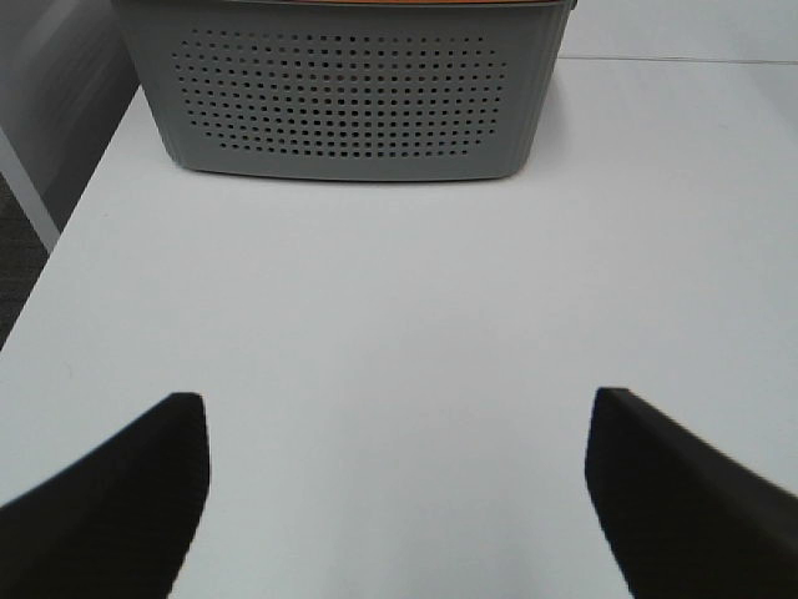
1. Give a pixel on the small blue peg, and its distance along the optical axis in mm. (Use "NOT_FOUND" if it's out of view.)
NOT_FOUND
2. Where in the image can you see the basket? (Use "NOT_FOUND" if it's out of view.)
[349, 112]
